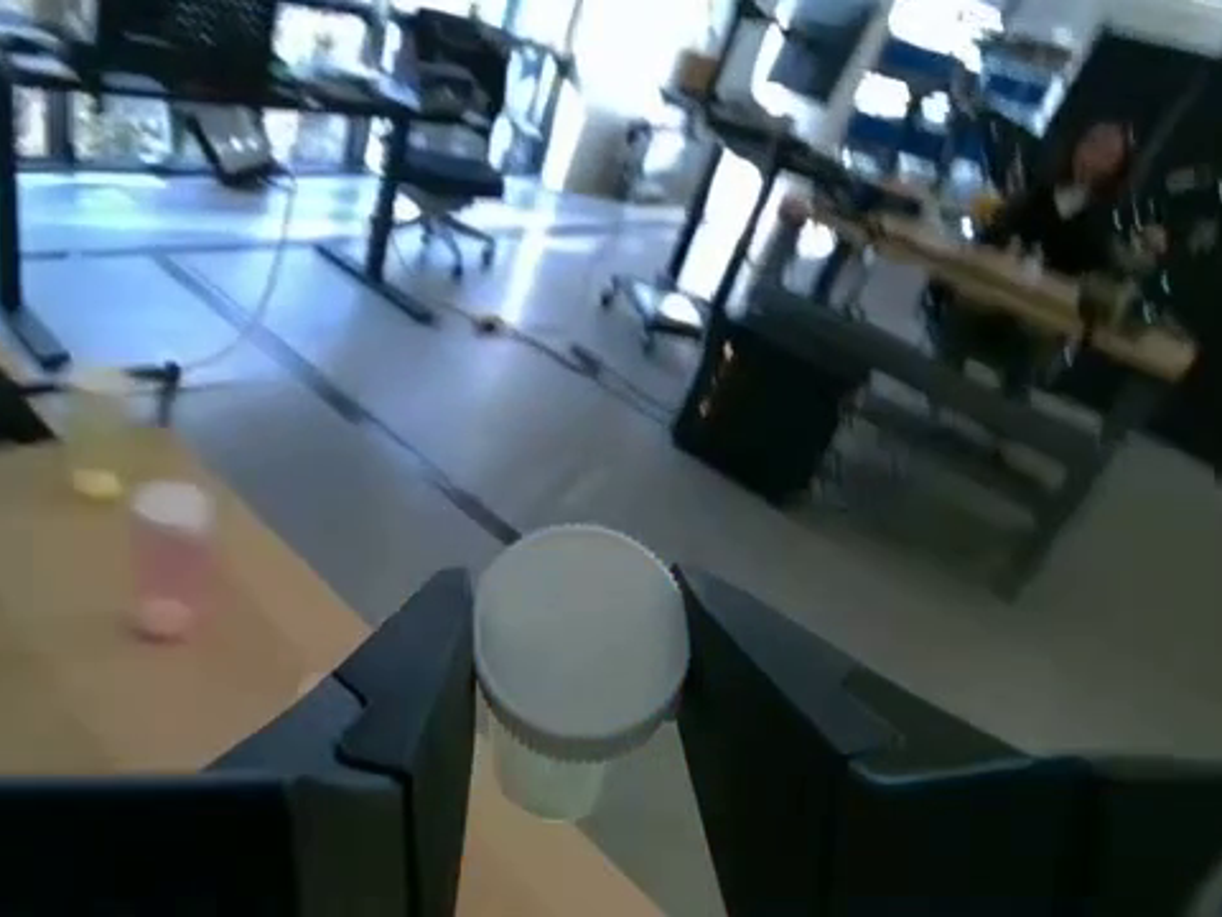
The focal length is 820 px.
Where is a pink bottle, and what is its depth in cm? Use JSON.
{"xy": [171, 510], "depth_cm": 30.0}
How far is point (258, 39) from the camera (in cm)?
215.1
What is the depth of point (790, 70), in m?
3.02
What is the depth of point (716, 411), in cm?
270.2
